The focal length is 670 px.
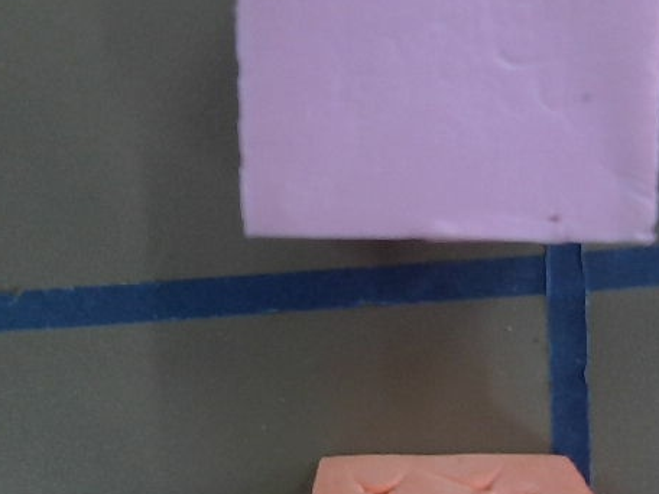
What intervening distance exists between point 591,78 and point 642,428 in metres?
0.10

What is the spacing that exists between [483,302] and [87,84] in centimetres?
10.5

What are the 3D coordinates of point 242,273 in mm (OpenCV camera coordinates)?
(-21, 6, 162)

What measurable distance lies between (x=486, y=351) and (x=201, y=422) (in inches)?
2.84

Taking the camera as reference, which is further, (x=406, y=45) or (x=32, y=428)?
(x=32, y=428)

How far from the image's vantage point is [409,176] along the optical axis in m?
0.10

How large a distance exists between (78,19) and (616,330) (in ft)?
0.48

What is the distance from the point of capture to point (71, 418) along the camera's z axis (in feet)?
0.55

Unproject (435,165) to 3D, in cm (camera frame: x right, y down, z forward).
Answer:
(1.6, -1.2, 9.9)

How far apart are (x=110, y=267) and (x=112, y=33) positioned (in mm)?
54

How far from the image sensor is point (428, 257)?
0.523 ft

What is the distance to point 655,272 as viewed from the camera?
0.16 m

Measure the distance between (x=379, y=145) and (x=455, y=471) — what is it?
0.284 feet

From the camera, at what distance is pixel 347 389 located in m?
0.16

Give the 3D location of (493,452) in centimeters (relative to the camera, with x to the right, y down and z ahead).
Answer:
(4.1, 5.1, 16.3)

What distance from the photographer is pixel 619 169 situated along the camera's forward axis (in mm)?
98

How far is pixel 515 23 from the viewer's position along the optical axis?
0.10 meters

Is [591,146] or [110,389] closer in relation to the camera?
[591,146]

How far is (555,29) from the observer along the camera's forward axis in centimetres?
9.6

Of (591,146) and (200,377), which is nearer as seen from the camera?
(591,146)

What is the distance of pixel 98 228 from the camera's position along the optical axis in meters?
0.16
